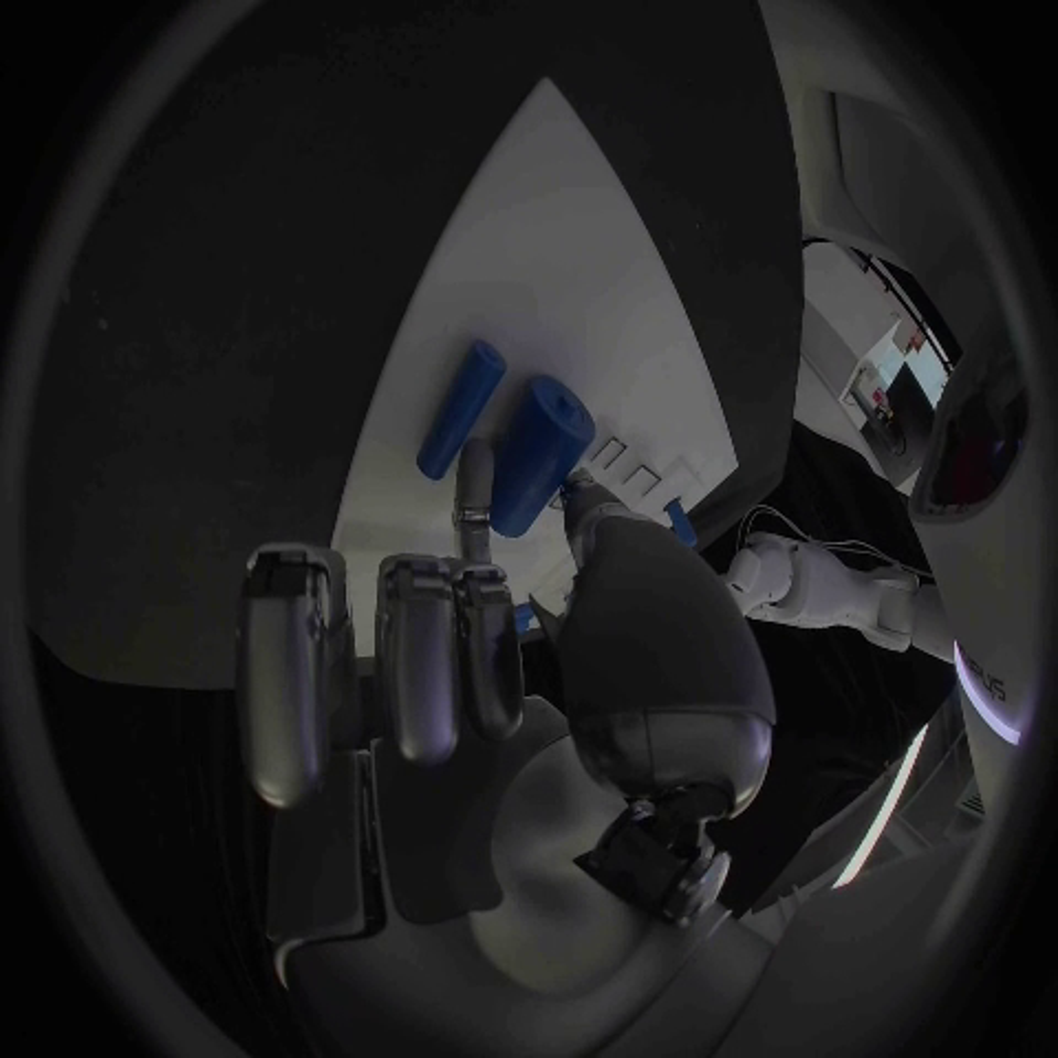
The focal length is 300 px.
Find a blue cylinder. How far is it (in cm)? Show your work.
Position in the image: (549, 430)
Edges: (502, 442), (566, 478)
Size in the image = sqrt((566 - 502)^2 + (478 - 442)^2) = 73 px
Real size: about 2.9 cm
Distance from the camera = focal length * real size / size in the image = 300 * 2.9 / 73 = 11.9 cm
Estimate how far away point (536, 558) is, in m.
0.267
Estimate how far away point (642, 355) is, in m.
0.136
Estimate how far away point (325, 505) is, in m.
0.134
